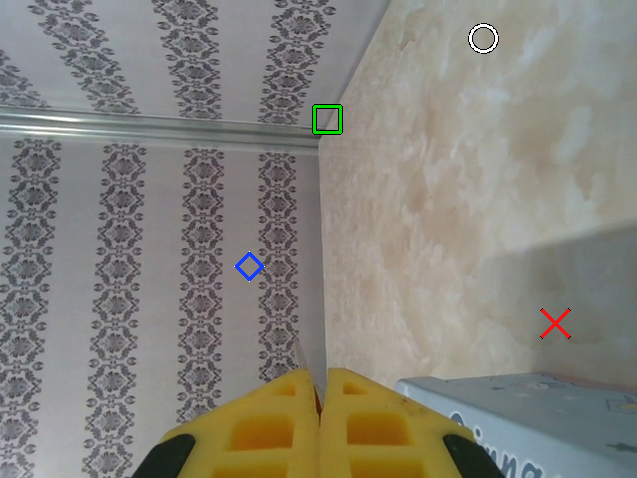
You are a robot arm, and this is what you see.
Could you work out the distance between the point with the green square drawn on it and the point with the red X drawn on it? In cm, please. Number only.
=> 58.1
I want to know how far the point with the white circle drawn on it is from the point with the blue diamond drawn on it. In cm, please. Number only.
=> 53.5
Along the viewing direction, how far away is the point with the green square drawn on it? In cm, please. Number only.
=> 69.5
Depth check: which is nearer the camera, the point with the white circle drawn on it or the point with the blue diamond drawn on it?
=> point with the white circle drawn on it
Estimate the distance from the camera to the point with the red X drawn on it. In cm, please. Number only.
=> 18.4
